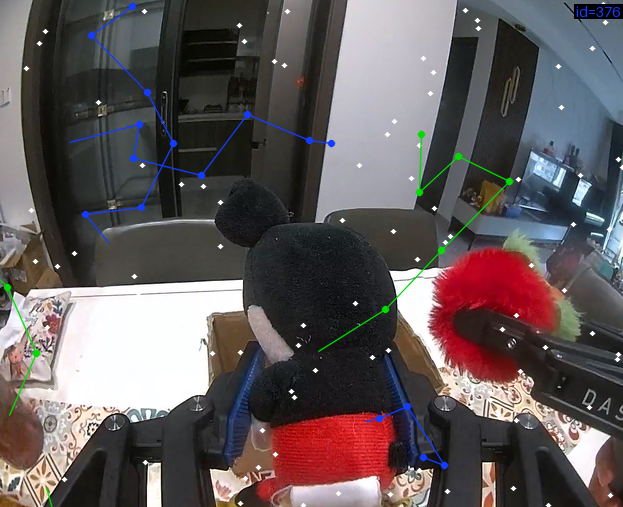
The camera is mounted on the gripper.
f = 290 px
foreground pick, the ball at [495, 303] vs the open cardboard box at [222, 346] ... The ball
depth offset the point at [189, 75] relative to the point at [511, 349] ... 264.0 cm
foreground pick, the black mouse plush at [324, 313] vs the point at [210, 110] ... The black mouse plush at [324, 313]
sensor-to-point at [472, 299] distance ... 12.7 cm
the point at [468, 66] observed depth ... 222.2 cm
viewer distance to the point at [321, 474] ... 6.3 cm
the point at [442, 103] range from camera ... 270.3 cm
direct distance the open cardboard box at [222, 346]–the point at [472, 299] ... 30.7 cm
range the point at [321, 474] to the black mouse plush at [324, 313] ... 5.0 cm
